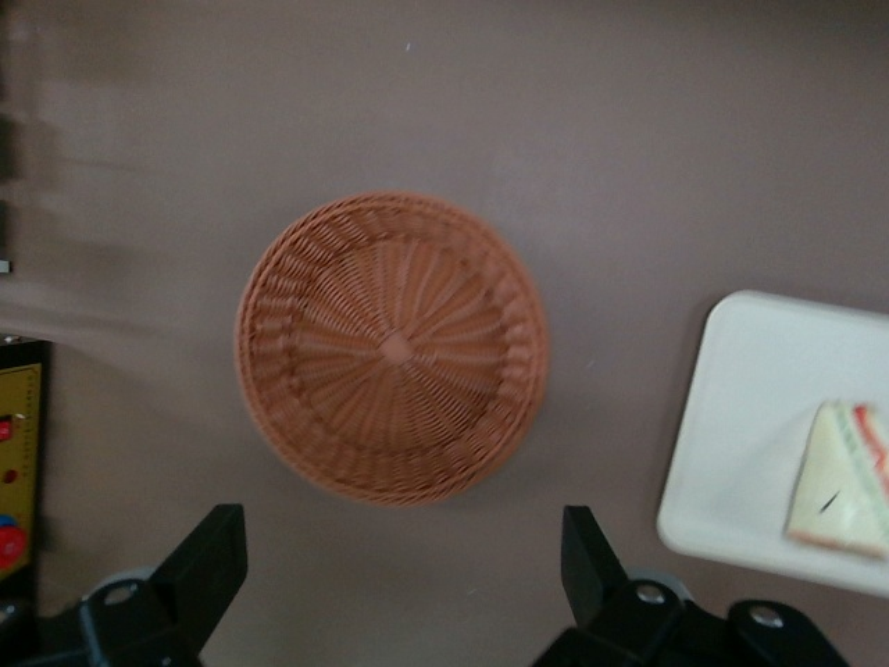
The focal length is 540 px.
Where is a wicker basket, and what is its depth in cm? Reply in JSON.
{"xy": [393, 357], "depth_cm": 54.7}
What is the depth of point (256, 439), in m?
0.578
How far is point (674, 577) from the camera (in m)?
0.556
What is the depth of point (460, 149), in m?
0.527
